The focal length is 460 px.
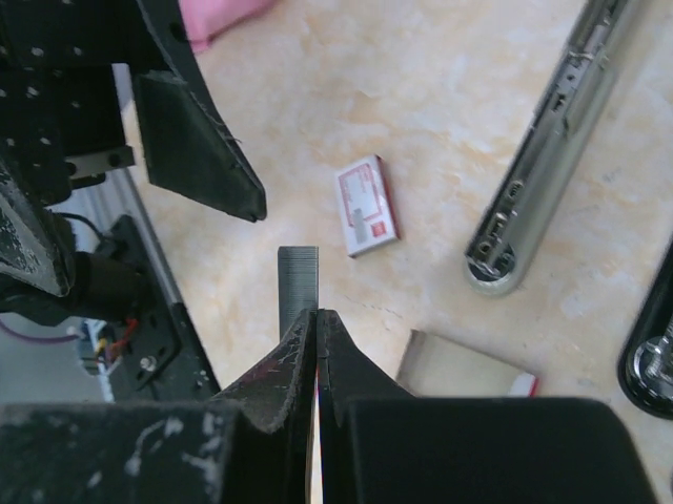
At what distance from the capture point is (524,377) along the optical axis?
0.826ft

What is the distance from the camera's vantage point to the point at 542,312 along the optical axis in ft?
0.845

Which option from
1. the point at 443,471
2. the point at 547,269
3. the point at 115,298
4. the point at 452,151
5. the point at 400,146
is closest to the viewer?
the point at 443,471

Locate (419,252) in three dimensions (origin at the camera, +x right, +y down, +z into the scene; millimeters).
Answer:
(56, 0, 309)

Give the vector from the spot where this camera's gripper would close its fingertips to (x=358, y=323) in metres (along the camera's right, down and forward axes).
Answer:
(0.020, 0.029, 0.173)

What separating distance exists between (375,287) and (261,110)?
0.224 metres

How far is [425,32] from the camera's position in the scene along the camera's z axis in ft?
1.160

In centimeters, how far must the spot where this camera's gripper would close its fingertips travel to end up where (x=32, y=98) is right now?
13.3

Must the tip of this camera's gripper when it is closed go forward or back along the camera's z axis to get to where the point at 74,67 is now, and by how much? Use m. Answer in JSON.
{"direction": "forward", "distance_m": 0.028}

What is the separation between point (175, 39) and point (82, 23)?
0.035m

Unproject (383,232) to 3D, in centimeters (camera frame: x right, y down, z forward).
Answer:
(3.2, -1.3, 31.5)

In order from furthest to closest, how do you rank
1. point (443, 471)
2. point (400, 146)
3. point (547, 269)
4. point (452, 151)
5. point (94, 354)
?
point (94, 354) → point (400, 146) → point (452, 151) → point (547, 269) → point (443, 471)

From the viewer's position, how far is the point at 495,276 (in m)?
0.265

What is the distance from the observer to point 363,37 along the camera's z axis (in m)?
0.388

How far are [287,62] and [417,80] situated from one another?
151 mm

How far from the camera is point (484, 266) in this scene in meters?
0.263

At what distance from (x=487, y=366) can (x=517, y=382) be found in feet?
0.060

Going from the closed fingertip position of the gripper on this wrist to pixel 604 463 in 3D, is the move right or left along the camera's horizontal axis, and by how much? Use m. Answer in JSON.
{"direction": "right", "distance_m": 0.024}

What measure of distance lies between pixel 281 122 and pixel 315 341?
33.8 cm

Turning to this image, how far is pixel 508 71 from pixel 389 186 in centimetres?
11.0

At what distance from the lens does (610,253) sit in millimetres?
246

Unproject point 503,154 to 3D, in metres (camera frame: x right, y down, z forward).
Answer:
(0.107, -0.063, 0.293)

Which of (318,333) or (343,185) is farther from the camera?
(343,185)

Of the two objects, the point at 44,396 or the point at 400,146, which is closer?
the point at 400,146

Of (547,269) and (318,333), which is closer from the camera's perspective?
(318,333)

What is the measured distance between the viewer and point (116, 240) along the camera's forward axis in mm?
500

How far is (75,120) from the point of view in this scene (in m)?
0.186
